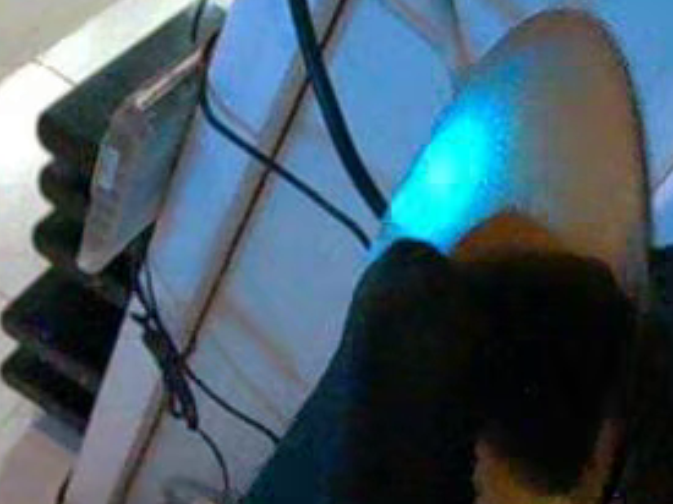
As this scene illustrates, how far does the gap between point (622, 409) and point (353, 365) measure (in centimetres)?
2.7

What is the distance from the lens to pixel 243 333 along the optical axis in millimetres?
616

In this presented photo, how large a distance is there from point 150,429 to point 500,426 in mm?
672

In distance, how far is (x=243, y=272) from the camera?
1.889ft

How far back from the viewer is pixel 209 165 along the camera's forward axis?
0.496 meters

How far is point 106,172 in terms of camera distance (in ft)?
1.556

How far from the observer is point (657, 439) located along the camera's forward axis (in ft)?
0.250

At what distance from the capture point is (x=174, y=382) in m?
0.555

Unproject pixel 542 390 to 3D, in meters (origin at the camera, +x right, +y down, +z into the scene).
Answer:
(0.020, 0.013, 0.093)

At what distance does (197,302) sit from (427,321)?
0.514m

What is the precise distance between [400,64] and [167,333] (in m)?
0.236

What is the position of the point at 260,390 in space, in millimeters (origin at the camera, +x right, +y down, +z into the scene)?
(-48, 89, 650)

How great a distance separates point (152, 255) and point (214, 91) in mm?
134

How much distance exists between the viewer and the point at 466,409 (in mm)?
76

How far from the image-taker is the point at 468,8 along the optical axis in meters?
0.407

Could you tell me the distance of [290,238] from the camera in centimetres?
53.7

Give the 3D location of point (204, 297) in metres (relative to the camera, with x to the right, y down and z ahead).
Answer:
(-0.076, 0.026, 0.590)
